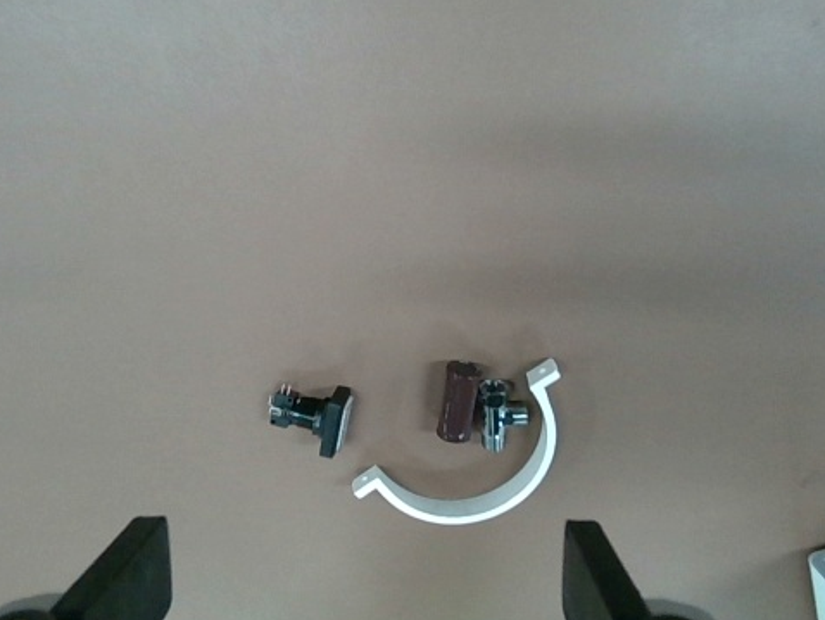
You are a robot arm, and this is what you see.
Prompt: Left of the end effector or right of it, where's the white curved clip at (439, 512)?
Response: With the gripper as reference, the white curved clip at (439, 512) sits to the right.

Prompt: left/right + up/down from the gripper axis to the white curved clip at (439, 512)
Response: To line the gripper up with the white curved clip at (439, 512) in its own frame, it should move 37 mm to the right and 152 mm down.

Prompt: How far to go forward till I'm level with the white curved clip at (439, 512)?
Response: To be level with the white curved clip at (439, 512), the gripper must still advance 399 mm.

